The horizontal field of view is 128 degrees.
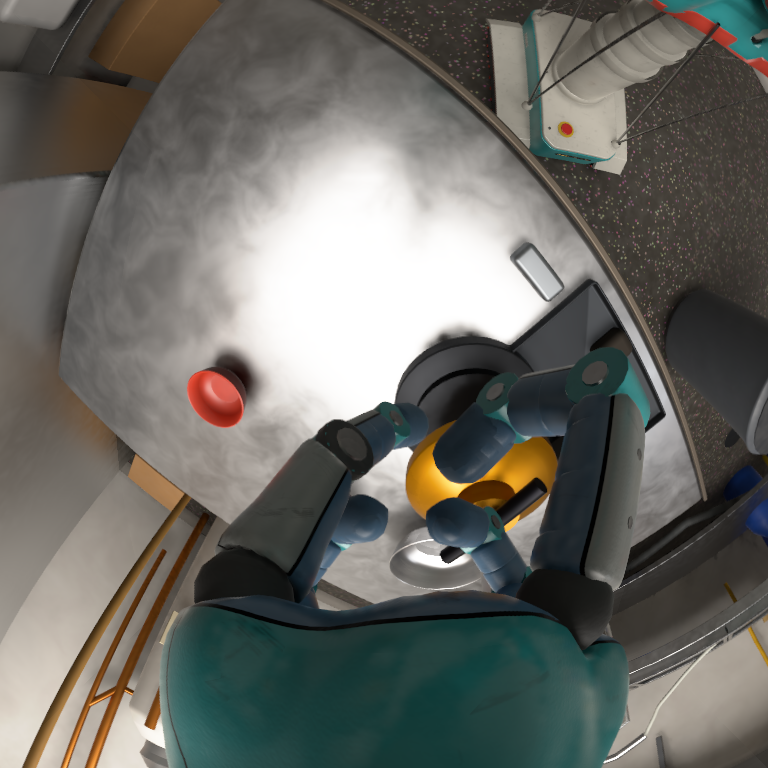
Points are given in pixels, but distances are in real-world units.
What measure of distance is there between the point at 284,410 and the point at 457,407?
0.24 metres

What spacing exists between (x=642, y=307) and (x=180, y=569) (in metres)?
2.70

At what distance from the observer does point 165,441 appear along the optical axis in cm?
53.2

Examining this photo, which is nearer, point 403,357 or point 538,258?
point 538,258

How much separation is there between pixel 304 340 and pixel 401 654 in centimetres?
40.5

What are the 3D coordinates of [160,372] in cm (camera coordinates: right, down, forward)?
(-34.9, -1.8, 45.7)

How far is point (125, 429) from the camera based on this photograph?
1.754 ft

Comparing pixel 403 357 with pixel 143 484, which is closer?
pixel 403 357

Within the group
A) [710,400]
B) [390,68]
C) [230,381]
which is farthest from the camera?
[710,400]

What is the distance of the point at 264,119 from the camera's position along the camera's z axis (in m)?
0.28

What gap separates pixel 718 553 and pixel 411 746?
3.26 metres

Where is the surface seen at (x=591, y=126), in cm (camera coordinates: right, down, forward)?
(56.2, -69.7, 62.2)

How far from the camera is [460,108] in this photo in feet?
0.86

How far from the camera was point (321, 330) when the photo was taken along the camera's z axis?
1.316 feet

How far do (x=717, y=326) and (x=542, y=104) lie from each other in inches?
36.68

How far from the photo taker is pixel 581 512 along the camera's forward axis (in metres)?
0.04

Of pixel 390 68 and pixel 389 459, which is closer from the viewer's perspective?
pixel 390 68

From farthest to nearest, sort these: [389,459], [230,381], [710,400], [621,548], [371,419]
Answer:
[710,400] → [389,459] → [230,381] → [371,419] → [621,548]

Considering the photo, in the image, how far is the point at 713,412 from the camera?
1.25m

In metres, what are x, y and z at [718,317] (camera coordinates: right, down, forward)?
(1.187, -0.236, 0.787)

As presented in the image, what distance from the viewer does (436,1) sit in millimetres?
613

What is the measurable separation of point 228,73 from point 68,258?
39.0 centimetres

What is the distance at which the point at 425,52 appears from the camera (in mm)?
733
